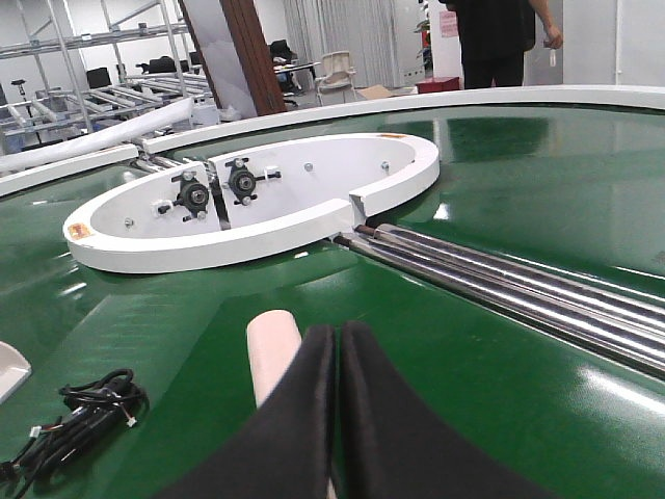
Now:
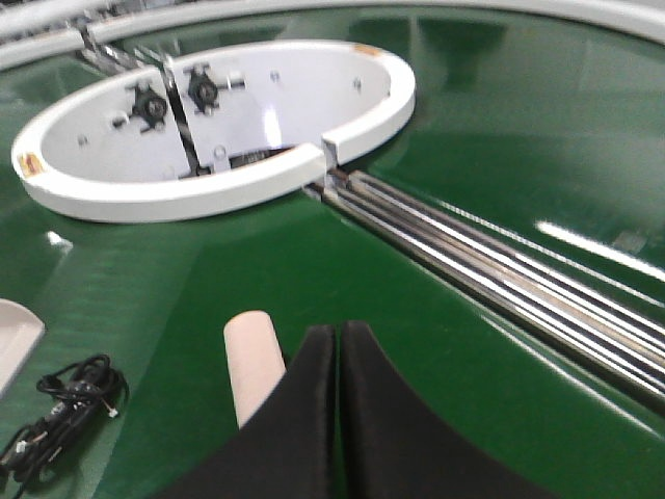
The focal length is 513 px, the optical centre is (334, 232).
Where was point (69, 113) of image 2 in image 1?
[119, 196]
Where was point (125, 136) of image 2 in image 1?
[168, 222]
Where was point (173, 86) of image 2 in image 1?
[215, 178]
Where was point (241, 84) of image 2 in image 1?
[277, 175]
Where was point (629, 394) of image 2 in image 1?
out of view
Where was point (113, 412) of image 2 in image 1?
[132, 420]
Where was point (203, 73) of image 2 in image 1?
[242, 165]
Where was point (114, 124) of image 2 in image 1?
[160, 210]
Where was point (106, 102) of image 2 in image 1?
[153, 189]
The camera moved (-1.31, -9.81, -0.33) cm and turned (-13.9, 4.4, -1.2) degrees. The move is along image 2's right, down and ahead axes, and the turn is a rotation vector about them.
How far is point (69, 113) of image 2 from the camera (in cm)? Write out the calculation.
Same point in image 1: (119, 196)
Lens distortion: small
Corrected for the turn = (119, 196) rotated by (13.9, -4.4, 1.2) degrees = (61, 57)
Shift in y = 57 − 113 = -56 px
Pixels from centre = 57 − 232 = -175 px
Depth = (focal length × move down − pixels from centre × move ahead) / shift = (513 × (-9.81) − (-175) × (-0.33)) / (-56) = (-5032.53 − 57.75) / (-56) = -5090.28 / (-56) = 90.9 cm
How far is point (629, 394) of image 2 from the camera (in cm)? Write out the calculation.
Same point in image 1: out of view, so can't triangulate
Depth by eye ≈ 37.2 cm
